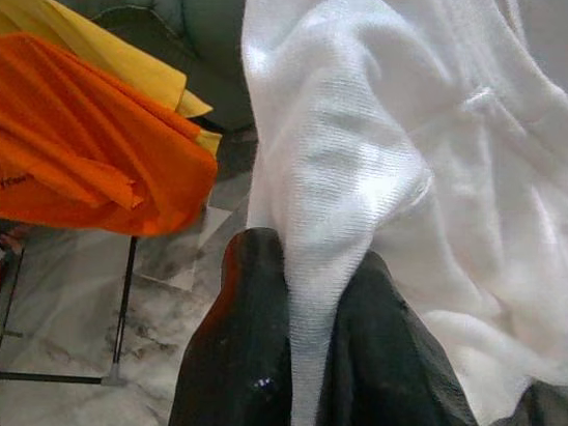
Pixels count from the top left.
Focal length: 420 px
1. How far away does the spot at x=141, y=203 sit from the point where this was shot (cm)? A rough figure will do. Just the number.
79
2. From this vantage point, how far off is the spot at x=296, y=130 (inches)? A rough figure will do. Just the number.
3
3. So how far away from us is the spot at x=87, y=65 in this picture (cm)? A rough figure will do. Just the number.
63
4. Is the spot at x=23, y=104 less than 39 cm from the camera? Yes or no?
no
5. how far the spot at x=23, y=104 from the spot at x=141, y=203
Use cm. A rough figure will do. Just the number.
26
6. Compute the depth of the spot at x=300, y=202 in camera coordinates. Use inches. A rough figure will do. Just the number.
3
